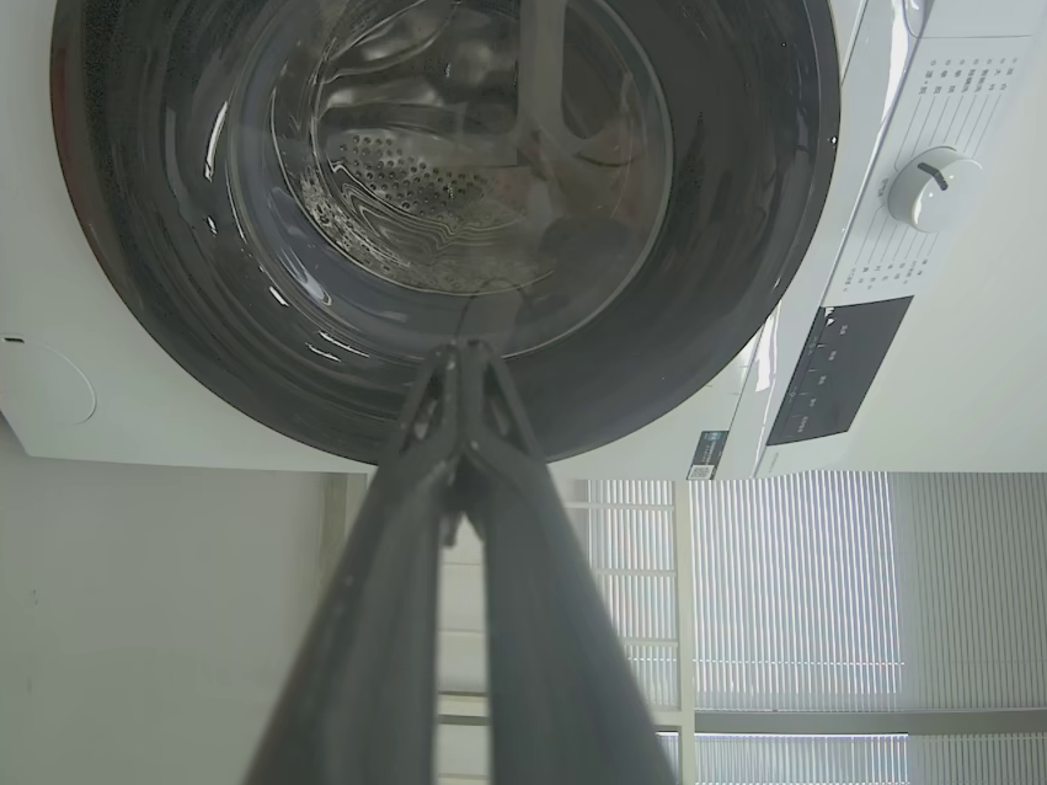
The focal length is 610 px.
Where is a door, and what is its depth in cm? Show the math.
Pixel: (156, 270)
Endpoints: (65, 180), (829, 180)
Apparent span = 829 - 65 = 764 px
Actual span ≈ 50.3 cm
Depth = focal length · actual span / apparent span = 610 · 50.3 / 764 = 40.2 cm
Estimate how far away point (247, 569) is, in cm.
126.8
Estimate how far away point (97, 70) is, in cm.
37.0
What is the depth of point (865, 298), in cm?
48.9
